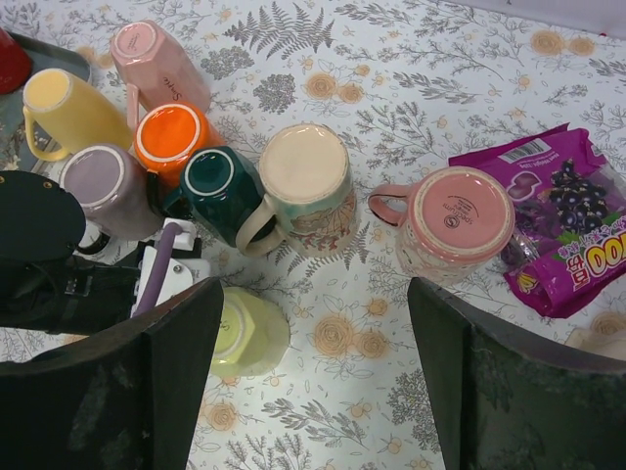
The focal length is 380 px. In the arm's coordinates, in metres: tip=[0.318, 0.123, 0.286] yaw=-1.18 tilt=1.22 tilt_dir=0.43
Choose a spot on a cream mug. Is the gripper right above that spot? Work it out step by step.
Cream mug: pixel (70, 110)
Where the gripper would land: (345, 345)
Error right in the picture ≈ -0.287 m
Error up in the picture ≈ 0.241 m
Picture right, in the arm's axes = (cos(yaw), sin(yaw)) = (cos(-1.18), sin(-1.18)) = (0.381, -0.925)
Picture up, in the arm's axes = (-sin(yaw), cos(yaw)) = (0.925, 0.381)
Move = error right · picture right + error up · picture up = -0.287 · (0.381, -0.925) + 0.241 · (0.925, 0.381) = (0.114, 0.357) m
Target = tip + move = (0.318, 0.123) + (0.114, 0.357) = (0.432, 0.480) m
Distance to move = √(0.114² + 0.357²) = 0.375 m
Lined up (within 0.02 m)? 0.375 ≥ 0.02, so no
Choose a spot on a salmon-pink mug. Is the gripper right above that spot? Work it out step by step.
Salmon-pink mug: pixel (455, 224)
Where the gripper would land: (345, 345)
Error right in the picture ≈ 0.097 m
Error up in the picture ≈ 0.084 m
Picture right, in the arm's axes = (cos(yaw), sin(yaw)) = (cos(-1.18), sin(-1.18)) = (0.381, -0.925)
Picture up, in the arm's axes = (-sin(yaw), cos(yaw)) = (0.925, 0.381)
Move = error right · picture right + error up · picture up = 0.097 · (0.381, -0.925) + 0.084 · (0.925, 0.381) = (0.115, -0.058) m
Target = tip + move = (0.318, 0.123) + (0.115, -0.058) = (0.433, 0.065) m
Distance to move = √(0.115² + (-0.058)²) = 0.129 m
Lined up (within 0.02 m)? 0.129 ≥ 0.02, so no
